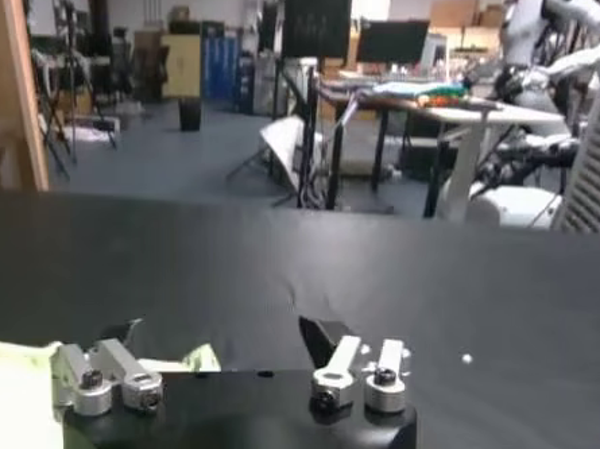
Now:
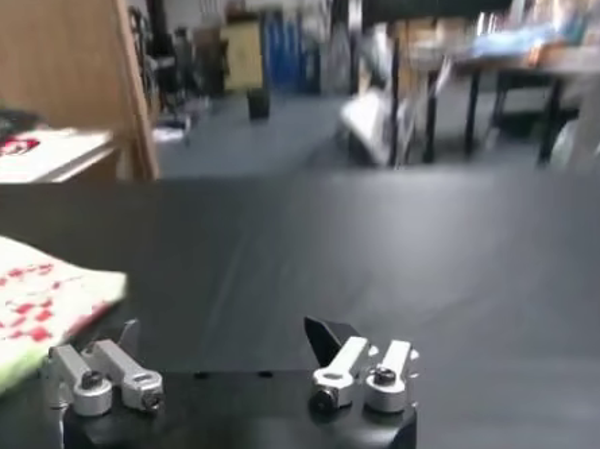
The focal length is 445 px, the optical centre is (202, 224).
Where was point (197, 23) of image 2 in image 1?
[139, 26]
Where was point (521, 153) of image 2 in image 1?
[418, 186]
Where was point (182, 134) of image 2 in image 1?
[109, 136]
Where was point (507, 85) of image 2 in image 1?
[415, 124]
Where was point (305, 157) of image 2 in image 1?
[226, 172]
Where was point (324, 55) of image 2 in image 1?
[258, 75]
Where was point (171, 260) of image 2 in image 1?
out of view
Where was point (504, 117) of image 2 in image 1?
[413, 151]
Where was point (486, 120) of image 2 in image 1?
[395, 153]
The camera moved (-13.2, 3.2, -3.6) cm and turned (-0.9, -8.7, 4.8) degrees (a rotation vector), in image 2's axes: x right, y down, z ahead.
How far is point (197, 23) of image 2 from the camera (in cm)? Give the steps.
In image 1: (139, 26)
Lens distortion: small
With the camera's turn undone = (139, 26) rotated by (0.9, 8.7, -4.8) degrees = (190, 23)
Shift in x = 190 − 197 = -7 px, too small to triangulate
Estimated depth ≈ 723.5 cm
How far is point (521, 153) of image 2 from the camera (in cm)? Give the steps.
In image 1: (418, 186)
Lens distortion: small
With the camera's turn undone = (418, 186) rotated by (0.9, 8.7, -4.8) degrees = (505, 152)
Shift in x = 505 − 521 = -16 px
Pixels from centre = 505 − 202 = 303 px
Depth = (focal length × move right − pixels from centre × move ahead) / shift = (445 × (-13.2) − 303 × (-3.6)) / (-16) = (-5874 − (-1090.8)) / (-16) = -4783.2 / (-16) = 298.9 cm
